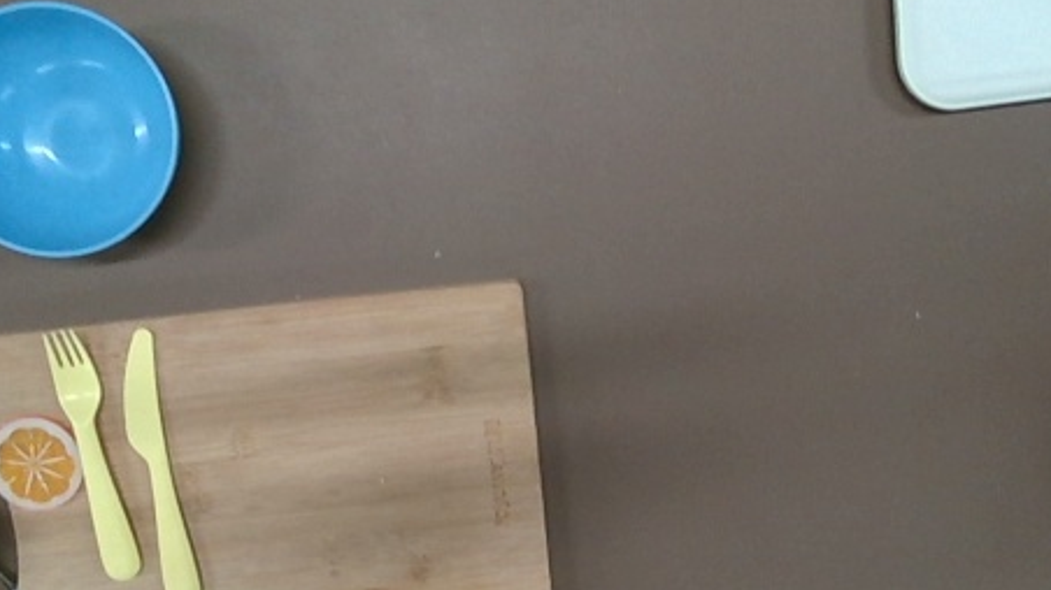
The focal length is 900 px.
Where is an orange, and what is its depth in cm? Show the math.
Pixel: (33, 470)
Endpoints: (33, 419), (33, 509)
Size in the image = 509 − 419 = 90 px
Physical size ≈ 5.7 cm
Depth = focal length × physical size ÷ size in the image = 900 × 5.7 ÷ 90 = 57.0 cm
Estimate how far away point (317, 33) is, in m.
0.53
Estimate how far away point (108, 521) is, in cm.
54.7
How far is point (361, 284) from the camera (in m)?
0.55
